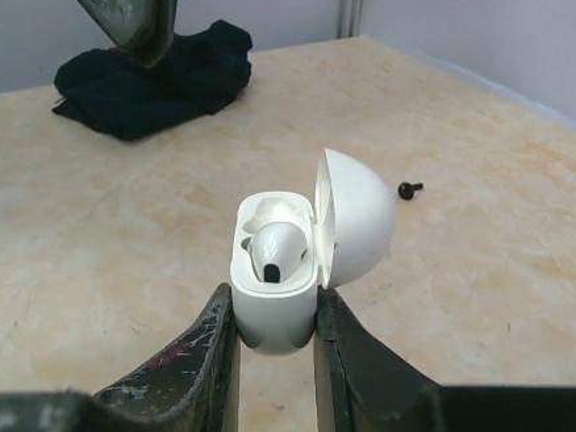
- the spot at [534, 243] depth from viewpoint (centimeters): 43.8
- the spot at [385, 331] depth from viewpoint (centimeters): 35.0
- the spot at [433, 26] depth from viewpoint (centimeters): 79.7
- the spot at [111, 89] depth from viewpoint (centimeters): 57.5
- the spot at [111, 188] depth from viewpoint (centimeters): 47.8
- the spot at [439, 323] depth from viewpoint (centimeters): 35.8
